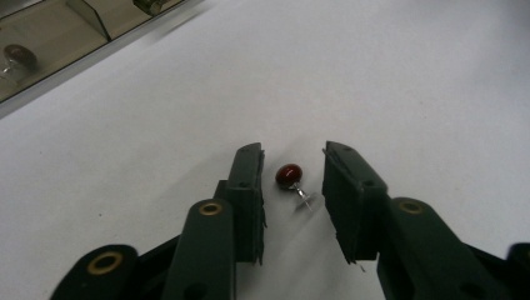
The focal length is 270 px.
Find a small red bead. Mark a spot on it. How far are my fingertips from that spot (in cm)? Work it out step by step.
Where the fingertips would meet: pixel (288, 168), depth ≈ 11.4 cm
Small red bead: pixel (289, 171), depth ≈ 10.8 cm
Forward = object depth - fingertip depth = 10.8 - 11.4 = -0.6 cm
Right of the fingertips ≈ 0.0 cm
Down from the fingertips ≈ 0.1 cm
Total distance = sqrt(forward^2 + right^2 + down^2) = sqrt((-0.6)^2 + 0.0^2 + 0.1^2) = 0.6 cm
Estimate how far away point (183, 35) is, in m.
0.147
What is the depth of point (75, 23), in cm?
11.9
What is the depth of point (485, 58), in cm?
16.3
